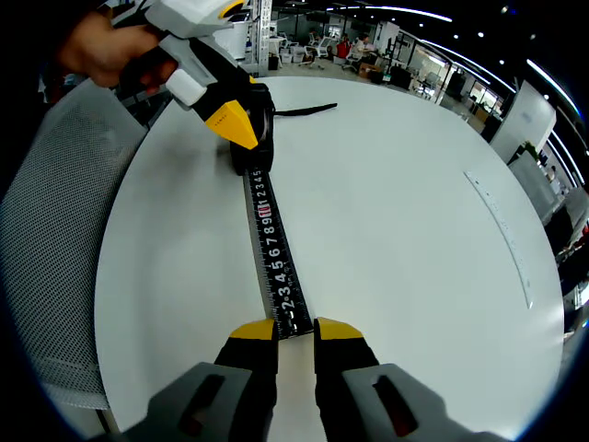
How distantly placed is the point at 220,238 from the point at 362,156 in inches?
7.94

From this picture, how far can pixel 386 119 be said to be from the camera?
0.327 metres

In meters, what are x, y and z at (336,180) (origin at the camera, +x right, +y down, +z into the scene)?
(0.041, -0.051, 0.205)

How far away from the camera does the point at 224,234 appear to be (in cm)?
15.9

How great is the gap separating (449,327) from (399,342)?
0.064 m

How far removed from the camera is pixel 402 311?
0.136 metres

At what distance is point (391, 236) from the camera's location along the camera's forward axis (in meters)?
0.174

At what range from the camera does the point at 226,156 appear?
0.215 m

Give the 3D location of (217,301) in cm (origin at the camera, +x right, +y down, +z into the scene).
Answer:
(-6.1, 5.5, 12.9)

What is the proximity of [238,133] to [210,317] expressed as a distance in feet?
0.477

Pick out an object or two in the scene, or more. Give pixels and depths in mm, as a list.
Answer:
- blade (274, 249): 143 mm
- white table (415, 229): 182 mm

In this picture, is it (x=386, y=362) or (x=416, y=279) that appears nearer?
(x=386, y=362)

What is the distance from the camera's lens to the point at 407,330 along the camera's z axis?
12.7 centimetres

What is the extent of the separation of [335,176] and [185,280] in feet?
0.598

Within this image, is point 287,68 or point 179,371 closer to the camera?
point 179,371

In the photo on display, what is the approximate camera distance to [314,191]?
19.4 cm

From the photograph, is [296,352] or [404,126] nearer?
[296,352]

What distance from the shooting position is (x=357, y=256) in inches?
6.30
